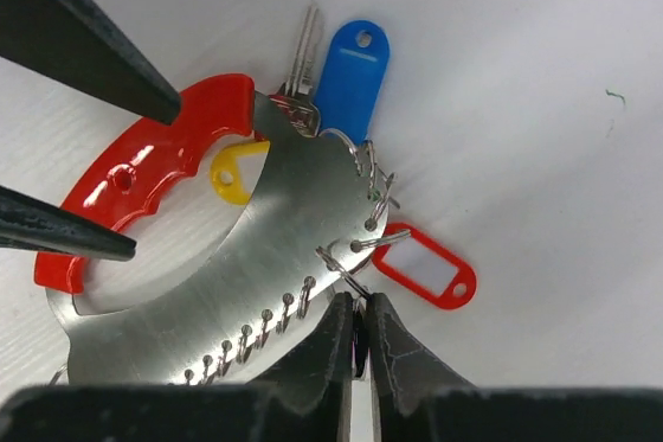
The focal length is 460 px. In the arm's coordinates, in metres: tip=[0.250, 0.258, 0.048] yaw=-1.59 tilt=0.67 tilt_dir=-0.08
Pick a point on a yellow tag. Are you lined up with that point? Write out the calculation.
Yellow tag: pixel (227, 183)
Going straight down, the gripper lands at: (358, 271)
Gap right in the picture ≈ -0.050 m
Gap up in the picture ≈ 0.035 m
Picture right, in the arm's axes = (cos(yaw), sin(yaw)) = (cos(-1.59), sin(-1.59)) = (-0.019, -1.000)
Picture up, in the arm's axes = (-sin(yaw), cos(yaw)) = (1.000, -0.019)
Move = gap right × picture right + gap up × picture up = -0.050 × (-0.019, -1.000) + 0.035 × (1.000, -0.019) = (0.036, 0.049) m
Target = tip + move = (0.250, 0.258) + (0.036, 0.049) = (0.286, 0.307) m
Length of the move = √(0.036² + 0.049²) = 0.061 m
Lined up (within 0.02 m)? 0.061 ≥ 0.02, so no
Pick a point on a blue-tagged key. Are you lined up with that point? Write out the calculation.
Blue-tagged key: pixel (346, 98)
Going straight down, the gripper lands at: (358, 271)
Gap right in the picture ≈ -0.005 m
Gap up in the picture ≈ 0.065 m
Picture right, in the arm's axes = (cos(yaw), sin(yaw)) = (cos(-1.59), sin(-1.59)) = (-0.019, -1.000)
Picture up, in the arm's axes = (-sin(yaw), cos(yaw)) = (1.000, -0.019)
Move = gap right × picture right + gap up × picture up = -0.005 × (-0.019, -1.000) + 0.065 × (1.000, -0.019) = (0.065, 0.004) m
Target = tip + move = (0.250, 0.258) + (0.065, 0.004) = (0.315, 0.262) m
Length of the move = √(0.065² + 0.004²) = 0.065 m
Lined up (within 0.02 m)? 0.065 ≥ 0.02, so no
